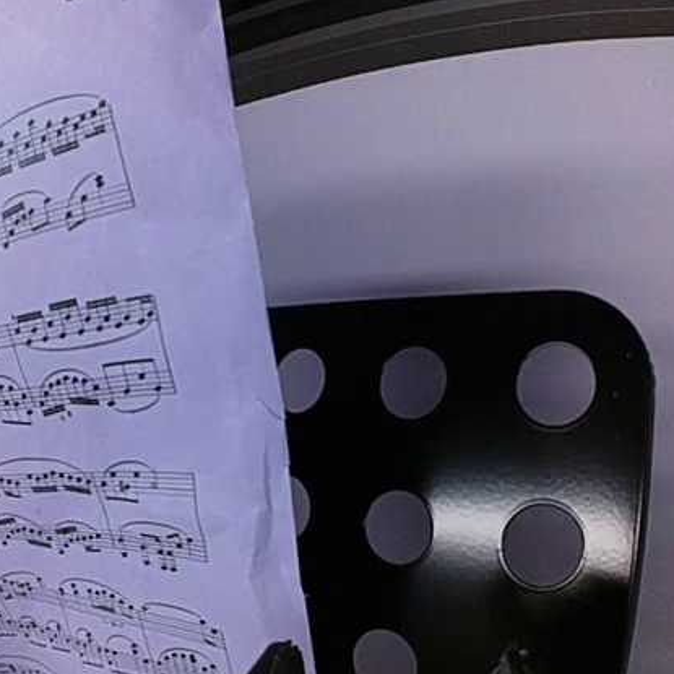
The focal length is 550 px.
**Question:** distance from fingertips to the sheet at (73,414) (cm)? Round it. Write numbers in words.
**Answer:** eleven centimetres

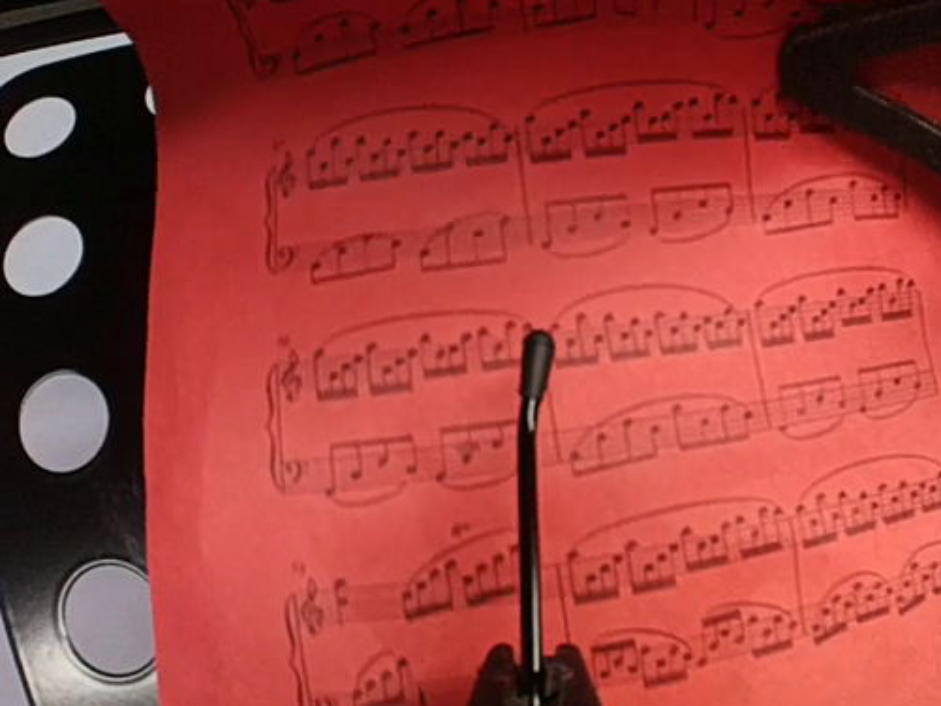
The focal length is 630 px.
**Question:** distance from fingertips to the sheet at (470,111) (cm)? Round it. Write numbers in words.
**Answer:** ten centimetres

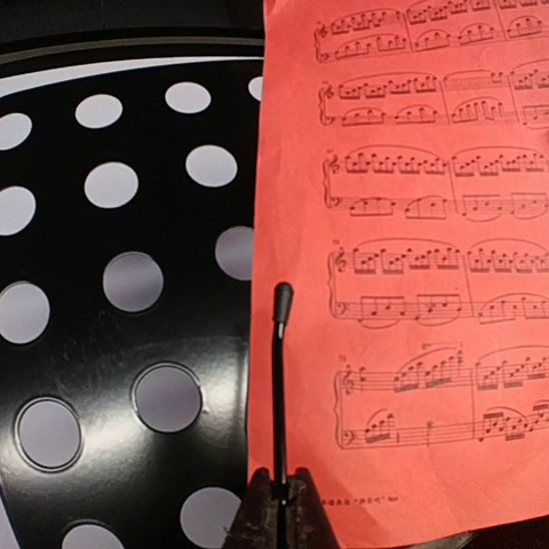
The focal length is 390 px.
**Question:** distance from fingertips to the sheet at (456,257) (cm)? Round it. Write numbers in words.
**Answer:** ten centimetres

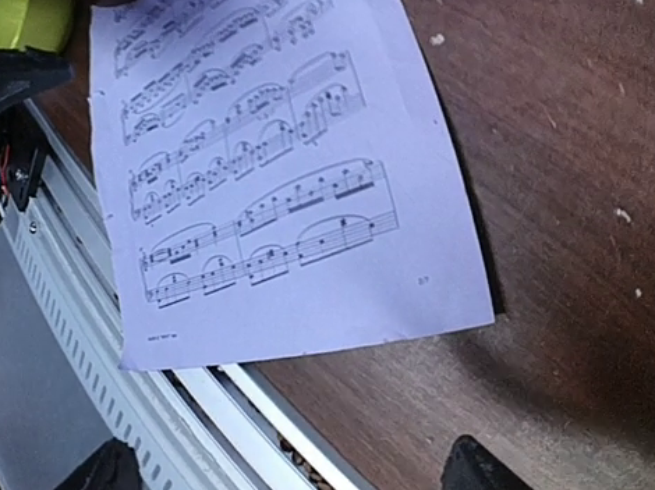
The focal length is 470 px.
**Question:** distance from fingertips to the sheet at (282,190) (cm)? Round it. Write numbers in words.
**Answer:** twelve centimetres

